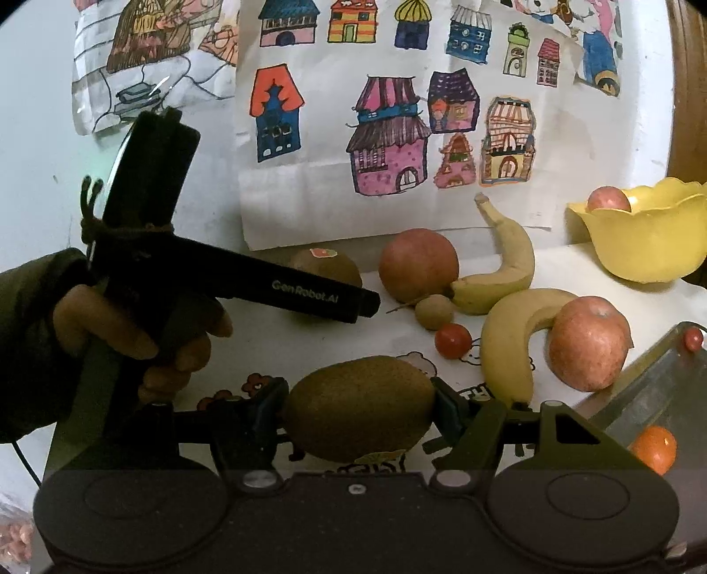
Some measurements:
Q1. What's the actual width across the kiwi? Use meters. Leave out the unit.
A1. 0.055

Q2. Tell me the distance from the viewpoint to the kiwi. Use meters. Leave out the unit.
A2. 0.107

